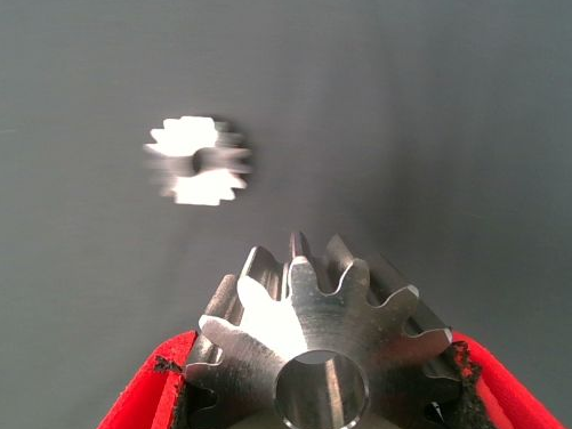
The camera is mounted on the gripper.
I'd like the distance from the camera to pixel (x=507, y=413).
The depth of pixel (x=507, y=413) is 2.8 in.
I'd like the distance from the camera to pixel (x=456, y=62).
The depth of pixel (x=456, y=62) is 8.6 in.
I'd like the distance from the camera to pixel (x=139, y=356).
The depth of pixel (x=139, y=356) is 10.3 in.
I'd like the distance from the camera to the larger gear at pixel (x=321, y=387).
The depth of the larger gear at pixel (x=321, y=387) is 3.3 in.
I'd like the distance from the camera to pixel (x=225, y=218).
The depth of pixel (x=225, y=218) is 9.3 in.
